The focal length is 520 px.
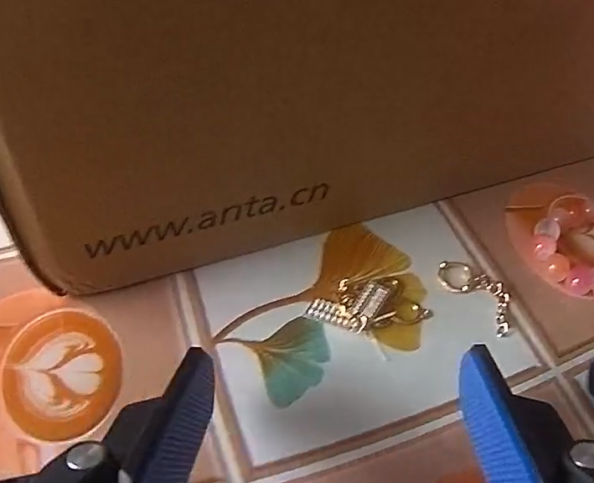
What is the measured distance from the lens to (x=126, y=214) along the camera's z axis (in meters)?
0.136

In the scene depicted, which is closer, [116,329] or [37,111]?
[37,111]

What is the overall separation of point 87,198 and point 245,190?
0.149 feet

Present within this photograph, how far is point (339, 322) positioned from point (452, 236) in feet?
0.188

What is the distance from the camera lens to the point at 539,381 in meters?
0.141

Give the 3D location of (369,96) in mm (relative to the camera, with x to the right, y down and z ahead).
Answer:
(20, -40, 139)

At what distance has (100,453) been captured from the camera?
0.251 ft

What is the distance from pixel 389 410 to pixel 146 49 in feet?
0.362

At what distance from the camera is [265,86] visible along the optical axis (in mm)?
124

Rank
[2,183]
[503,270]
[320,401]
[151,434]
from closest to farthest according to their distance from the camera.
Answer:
[151,434] → [2,183] → [320,401] → [503,270]

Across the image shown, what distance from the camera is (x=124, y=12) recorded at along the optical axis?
0.313 feet

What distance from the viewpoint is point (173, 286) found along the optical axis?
0.161 m

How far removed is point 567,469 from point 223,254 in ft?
0.397

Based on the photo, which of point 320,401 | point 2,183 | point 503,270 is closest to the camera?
point 2,183

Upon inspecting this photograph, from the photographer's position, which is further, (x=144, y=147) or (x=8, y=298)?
(x=8, y=298)

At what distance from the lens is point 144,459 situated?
7.9cm

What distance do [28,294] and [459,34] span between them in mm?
157

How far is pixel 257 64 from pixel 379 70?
0.116ft

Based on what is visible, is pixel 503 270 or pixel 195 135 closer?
pixel 195 135

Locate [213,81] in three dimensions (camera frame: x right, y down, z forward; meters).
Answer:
(-0.020, -0.038, 0.117)

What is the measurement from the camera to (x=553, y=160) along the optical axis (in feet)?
0.670

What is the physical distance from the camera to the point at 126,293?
15.8 centimetres

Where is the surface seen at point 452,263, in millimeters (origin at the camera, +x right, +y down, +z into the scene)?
(53, 8, 169)
